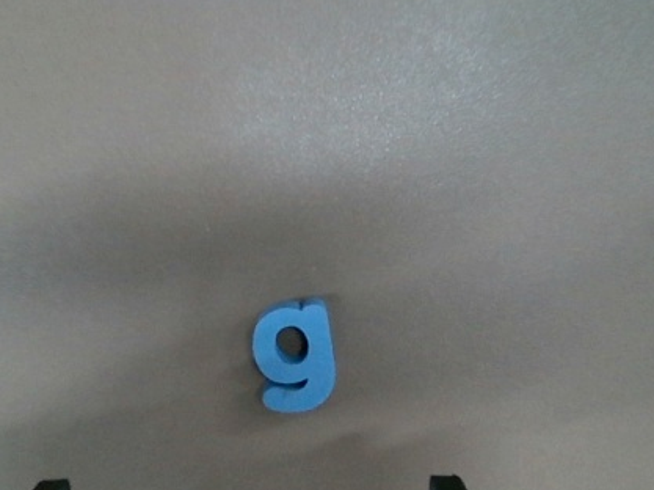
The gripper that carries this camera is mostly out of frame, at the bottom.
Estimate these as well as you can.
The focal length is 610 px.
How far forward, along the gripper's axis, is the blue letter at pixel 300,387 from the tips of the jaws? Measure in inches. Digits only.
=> 0.9
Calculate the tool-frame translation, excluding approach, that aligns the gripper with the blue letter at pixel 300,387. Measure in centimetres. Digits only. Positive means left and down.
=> (-1.4, -2.0)
